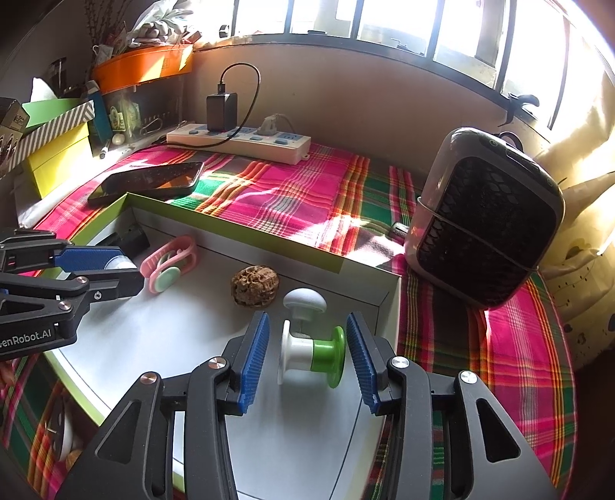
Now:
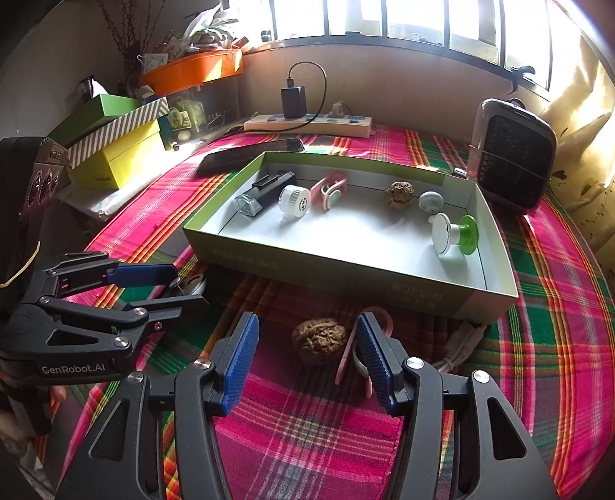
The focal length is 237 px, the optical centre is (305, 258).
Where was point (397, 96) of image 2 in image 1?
[354, 113]
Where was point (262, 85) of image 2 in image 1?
[209, 87]
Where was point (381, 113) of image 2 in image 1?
[330, 131]
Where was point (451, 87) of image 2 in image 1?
[426, 107]
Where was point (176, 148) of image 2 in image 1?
[102, 156]
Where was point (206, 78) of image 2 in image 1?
[142, 77]
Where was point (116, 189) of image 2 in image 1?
[40, 198]
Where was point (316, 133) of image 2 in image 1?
[235, 154]
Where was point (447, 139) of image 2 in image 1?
[408, 173]
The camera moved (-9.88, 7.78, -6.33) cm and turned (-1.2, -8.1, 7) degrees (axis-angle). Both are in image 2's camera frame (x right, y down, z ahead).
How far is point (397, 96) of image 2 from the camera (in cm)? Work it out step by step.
In image 1: (354, 113)
Lens distortion: too large to triangulate
Depth ~ 41.1 cm
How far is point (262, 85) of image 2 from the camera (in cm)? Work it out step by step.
In image 1: (209, 87)
Lens distortion: too large to triangulate
Depth ~ 50.8 cm
